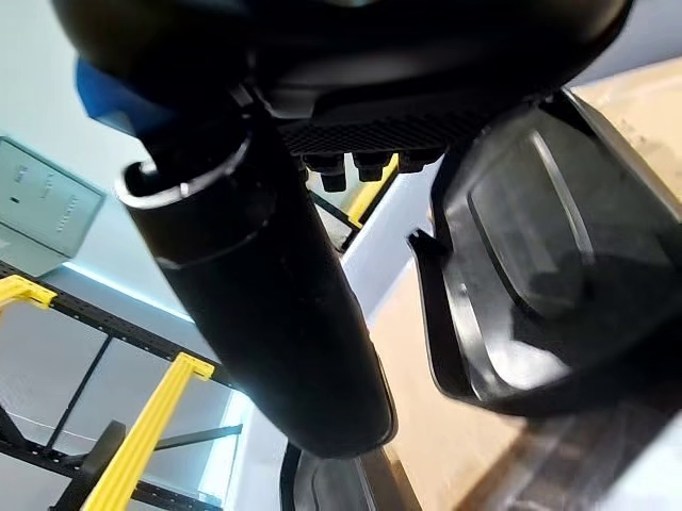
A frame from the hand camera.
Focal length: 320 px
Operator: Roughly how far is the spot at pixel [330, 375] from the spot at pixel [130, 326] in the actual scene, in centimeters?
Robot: 88.9 centimeters
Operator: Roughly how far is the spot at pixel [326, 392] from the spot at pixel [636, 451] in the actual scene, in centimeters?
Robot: 15.1 centimeters
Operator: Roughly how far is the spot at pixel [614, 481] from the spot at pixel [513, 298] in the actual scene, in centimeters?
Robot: 10.1 centimeters
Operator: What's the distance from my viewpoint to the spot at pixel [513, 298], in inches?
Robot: 8.2 inches
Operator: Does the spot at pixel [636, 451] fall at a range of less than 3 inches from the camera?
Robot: no
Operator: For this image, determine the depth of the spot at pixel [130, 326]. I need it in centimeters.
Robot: 78.7 centimeters
